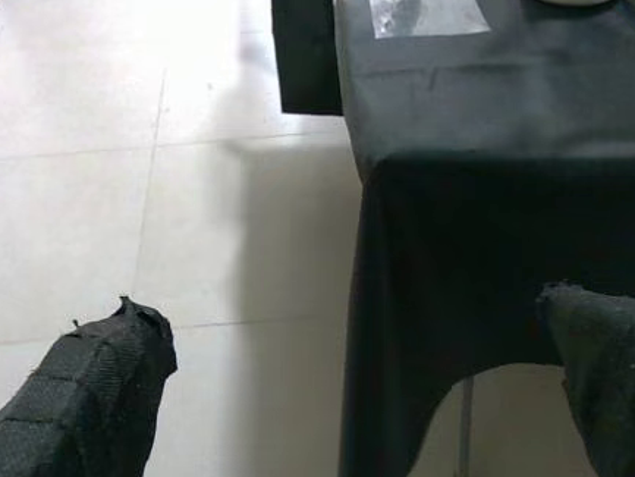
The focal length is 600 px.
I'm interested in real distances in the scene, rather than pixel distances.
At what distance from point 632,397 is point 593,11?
1.336 ft

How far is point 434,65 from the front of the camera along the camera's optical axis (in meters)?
0.376

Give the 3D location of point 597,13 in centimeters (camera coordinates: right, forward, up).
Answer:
(19.0, 41.1, 15.2)

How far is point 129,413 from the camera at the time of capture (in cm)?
8.2

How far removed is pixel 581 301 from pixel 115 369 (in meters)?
0.072

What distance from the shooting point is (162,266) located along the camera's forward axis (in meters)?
1.205

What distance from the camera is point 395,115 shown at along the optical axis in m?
0.337

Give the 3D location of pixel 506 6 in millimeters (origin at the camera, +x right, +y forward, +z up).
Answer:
(133, 428, 163)

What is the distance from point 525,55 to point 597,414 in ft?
1.112

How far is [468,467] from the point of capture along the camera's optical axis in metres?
0.813

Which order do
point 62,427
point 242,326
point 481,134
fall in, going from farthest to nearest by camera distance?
1. point 242,326
2. point 481,134
3. point 62,427

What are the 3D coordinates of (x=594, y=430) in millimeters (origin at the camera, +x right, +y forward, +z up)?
(40, 85, -28)

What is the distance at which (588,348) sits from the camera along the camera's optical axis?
0.088 m

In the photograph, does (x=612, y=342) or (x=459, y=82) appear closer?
(x=612, y=342)

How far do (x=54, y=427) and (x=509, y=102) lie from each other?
0.325 m

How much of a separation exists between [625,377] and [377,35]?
0.365 metres

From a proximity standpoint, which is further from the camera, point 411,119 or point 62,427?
point 411,119

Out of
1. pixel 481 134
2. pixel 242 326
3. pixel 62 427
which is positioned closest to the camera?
pixel 62 427

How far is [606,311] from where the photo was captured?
88mm

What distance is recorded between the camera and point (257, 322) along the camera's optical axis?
108.6 centimetres

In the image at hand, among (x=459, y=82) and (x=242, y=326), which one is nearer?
(x=459, y=82)

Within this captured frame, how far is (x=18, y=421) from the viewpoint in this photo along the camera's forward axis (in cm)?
6.5
